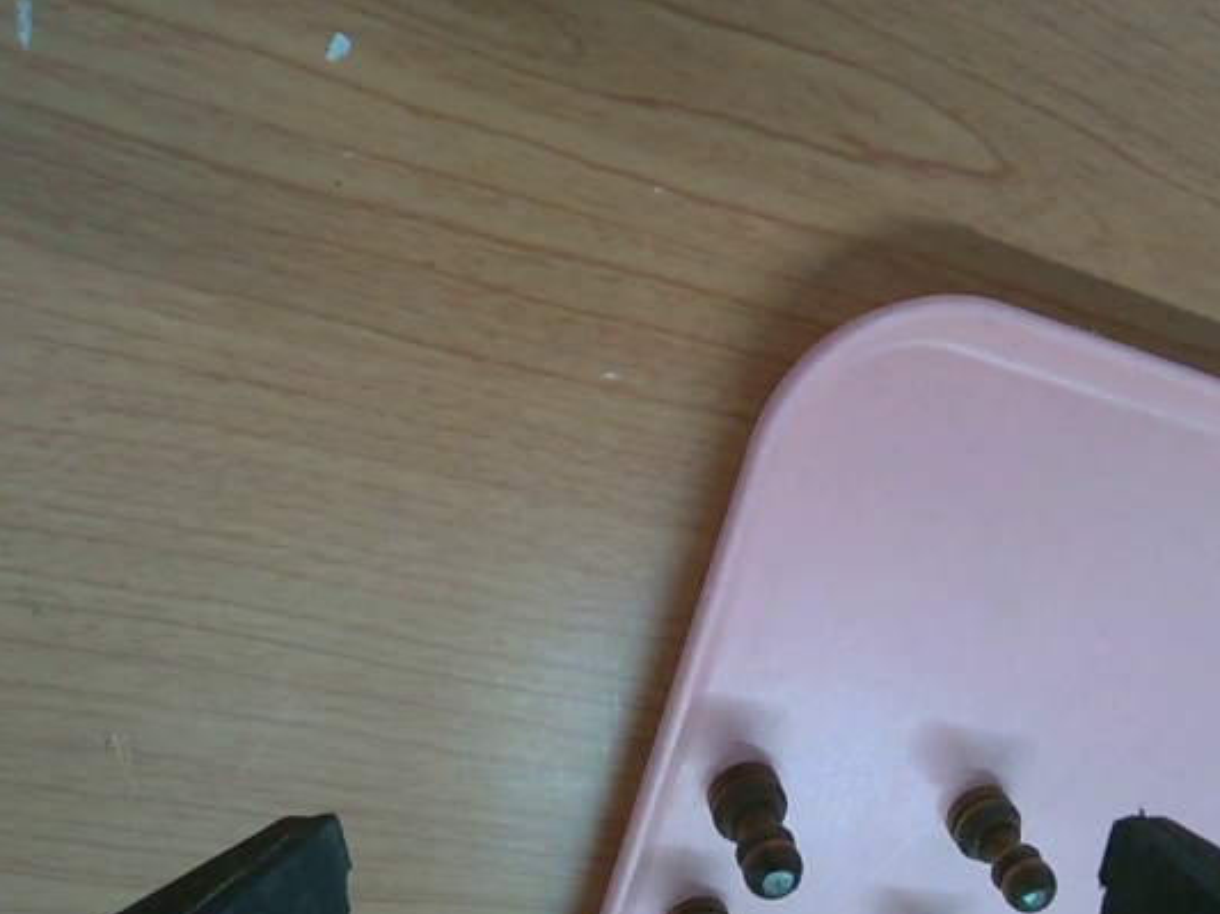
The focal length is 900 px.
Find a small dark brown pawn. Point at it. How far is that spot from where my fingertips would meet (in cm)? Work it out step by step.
Where the fingertips would meet: pixel (726, 872), depth ≈ 9.5 cm
Small dark brown pawn: pixel (985, 821), depth ≈ 19.4 cm
Ahead = object depth − fingertip depth = 19.4 − 9.5 = 9.9 cm
Right of the fingertips ≈ 5.7 cm
Down from the fingertips ≈ 2.4 cm
Straight-line distance = √(ahead² + right² + down²) = √(9.9² + 5.7² + 2.4²) = 11.7 cm
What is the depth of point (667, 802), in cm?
18.2
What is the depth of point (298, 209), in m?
0.136
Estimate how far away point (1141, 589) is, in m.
0.190
